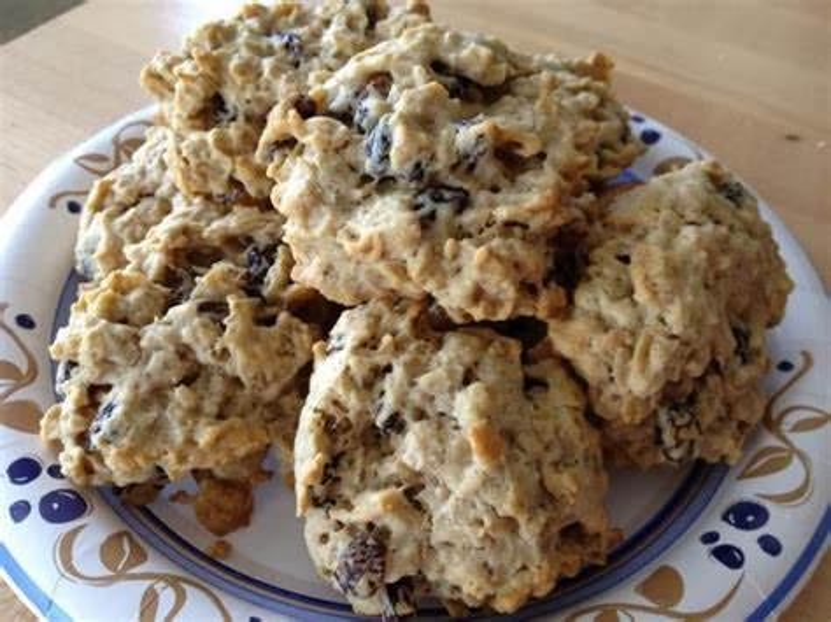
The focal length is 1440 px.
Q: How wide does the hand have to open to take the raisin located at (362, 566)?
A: 0.009 m.
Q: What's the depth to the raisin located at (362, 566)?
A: 0.275 m.
